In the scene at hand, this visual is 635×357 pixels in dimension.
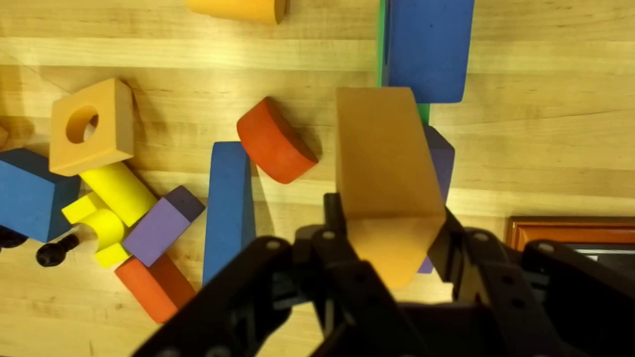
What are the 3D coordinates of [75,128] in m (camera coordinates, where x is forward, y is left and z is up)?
(0.347, 0.231, 0.048)

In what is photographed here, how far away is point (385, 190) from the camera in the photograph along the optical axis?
144mm

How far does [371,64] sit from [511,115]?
0.429ft

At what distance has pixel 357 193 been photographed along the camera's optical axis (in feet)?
0.47

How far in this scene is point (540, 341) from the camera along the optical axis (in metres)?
0.07

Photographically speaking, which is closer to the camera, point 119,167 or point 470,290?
point 470,290

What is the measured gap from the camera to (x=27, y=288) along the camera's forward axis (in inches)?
18.14

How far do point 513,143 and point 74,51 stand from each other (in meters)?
0.42

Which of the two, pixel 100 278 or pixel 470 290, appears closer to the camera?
pixel 470 290

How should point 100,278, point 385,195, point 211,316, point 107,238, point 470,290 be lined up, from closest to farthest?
1. point 211,316
2. point 470,290
3. point 385,195
4. point 107,238
5. point 100,278

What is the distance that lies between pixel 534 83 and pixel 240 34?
0.26 meters

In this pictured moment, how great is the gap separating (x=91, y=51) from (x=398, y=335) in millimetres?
397

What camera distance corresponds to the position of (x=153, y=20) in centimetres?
33.5

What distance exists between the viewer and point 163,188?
15.28 inches

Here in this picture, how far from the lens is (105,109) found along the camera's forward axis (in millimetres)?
328

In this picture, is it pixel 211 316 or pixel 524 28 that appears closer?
pixel 211 316

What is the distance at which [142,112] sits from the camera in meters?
0.36

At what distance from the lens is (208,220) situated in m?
0.35

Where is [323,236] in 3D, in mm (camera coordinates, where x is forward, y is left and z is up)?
(124, -2, -20)

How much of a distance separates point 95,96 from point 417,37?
30.1 centimetres

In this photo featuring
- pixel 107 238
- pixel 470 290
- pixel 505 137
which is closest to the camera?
pixel 470 290

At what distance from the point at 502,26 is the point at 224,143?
0.874ft

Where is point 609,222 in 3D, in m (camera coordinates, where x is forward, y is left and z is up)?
(0.327, -0.262, -0.040)
